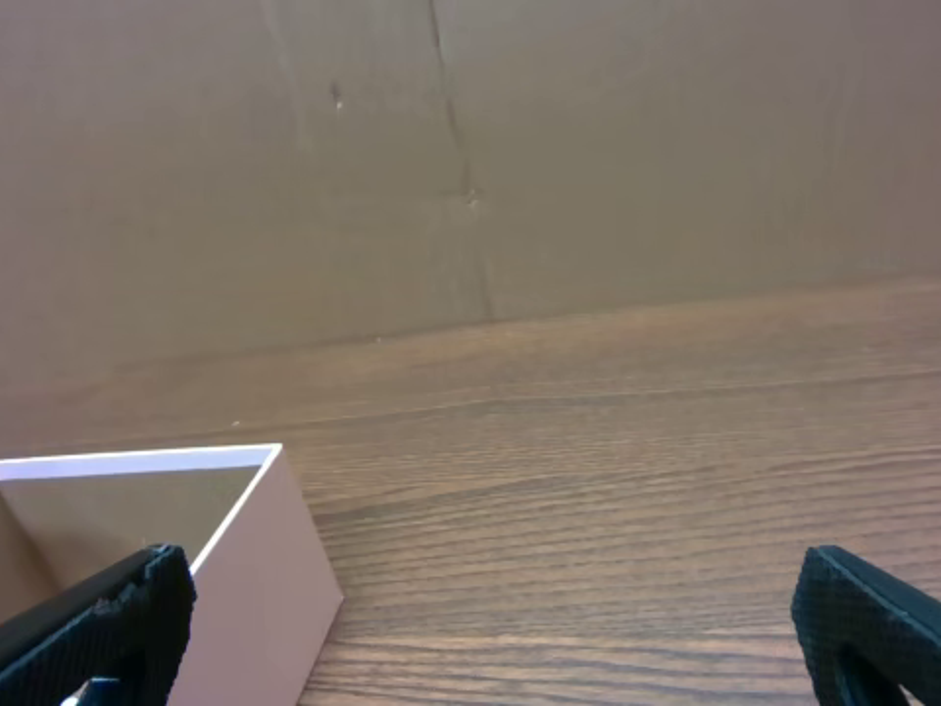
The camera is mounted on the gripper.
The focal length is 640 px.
- forward distance from fingertips along the gripper's axis to the box at (x=34, y=520): 20.5cm.
- the box at (x=34, y=520) L/R of the jaws: Left.
